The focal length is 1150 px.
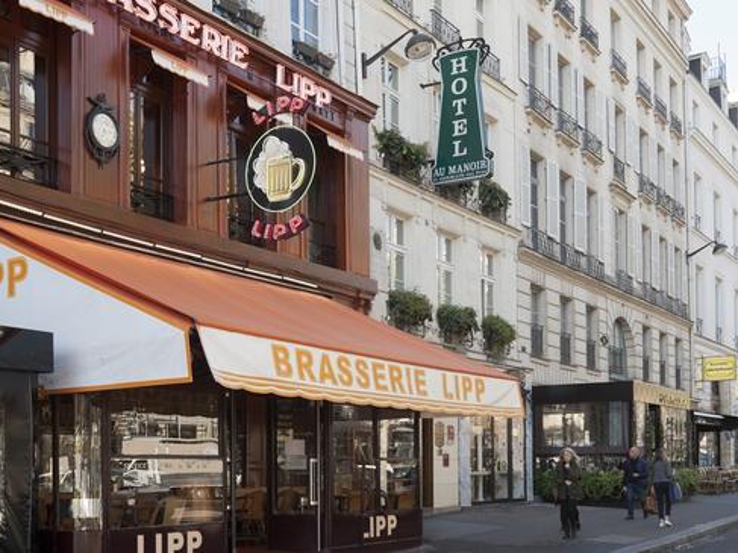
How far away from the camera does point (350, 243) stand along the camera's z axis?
17942 millimetres

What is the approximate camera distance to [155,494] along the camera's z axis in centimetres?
1233

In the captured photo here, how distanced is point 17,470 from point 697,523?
1478cm

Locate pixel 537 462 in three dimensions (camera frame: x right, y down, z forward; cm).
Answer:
(384, 425, 2624)

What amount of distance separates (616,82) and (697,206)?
10.7m

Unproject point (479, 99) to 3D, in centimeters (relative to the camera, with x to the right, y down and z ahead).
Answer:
(199, -318, 2065)

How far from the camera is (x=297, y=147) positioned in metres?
14.5

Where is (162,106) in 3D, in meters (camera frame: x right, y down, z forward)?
(-2.68, -2.21, 15.02)

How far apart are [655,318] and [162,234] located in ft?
81.6

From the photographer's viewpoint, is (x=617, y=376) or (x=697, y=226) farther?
(x=697, y=226)

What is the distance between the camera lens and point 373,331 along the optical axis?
49.8 ft

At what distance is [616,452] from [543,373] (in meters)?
2.49

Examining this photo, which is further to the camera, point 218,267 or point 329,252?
point 329,252

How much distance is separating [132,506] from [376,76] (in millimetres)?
10573

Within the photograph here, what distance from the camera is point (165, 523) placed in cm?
1240

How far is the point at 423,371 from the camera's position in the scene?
13.7 meters

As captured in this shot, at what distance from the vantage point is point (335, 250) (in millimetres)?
17851

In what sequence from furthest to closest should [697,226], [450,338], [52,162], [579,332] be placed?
[697,226] → [579,332] → [450,338] → [52,162]

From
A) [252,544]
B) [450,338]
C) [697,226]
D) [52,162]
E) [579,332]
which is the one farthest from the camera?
[697,226]

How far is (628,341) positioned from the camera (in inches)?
1318

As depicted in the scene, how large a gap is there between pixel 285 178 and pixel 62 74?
3008 mm

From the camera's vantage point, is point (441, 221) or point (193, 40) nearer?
point (193, 40)

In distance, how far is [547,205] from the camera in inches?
1091
